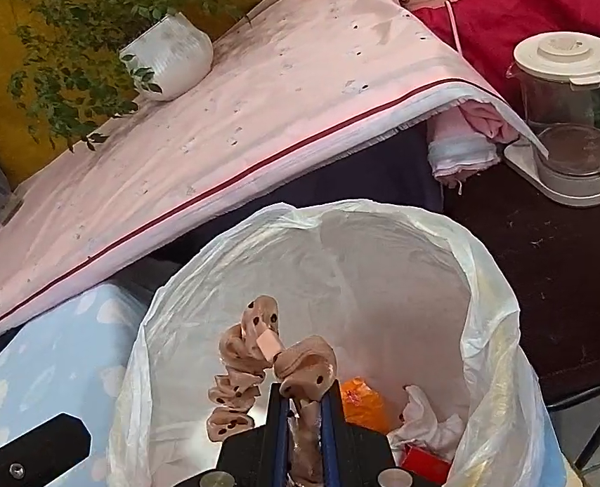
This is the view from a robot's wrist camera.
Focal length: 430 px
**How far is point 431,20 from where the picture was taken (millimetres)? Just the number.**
573

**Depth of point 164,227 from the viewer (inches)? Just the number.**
15.7

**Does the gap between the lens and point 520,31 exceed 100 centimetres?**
no

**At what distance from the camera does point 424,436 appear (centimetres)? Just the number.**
34.5

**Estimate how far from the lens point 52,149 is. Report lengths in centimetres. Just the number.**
115.0

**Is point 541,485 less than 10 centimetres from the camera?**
no

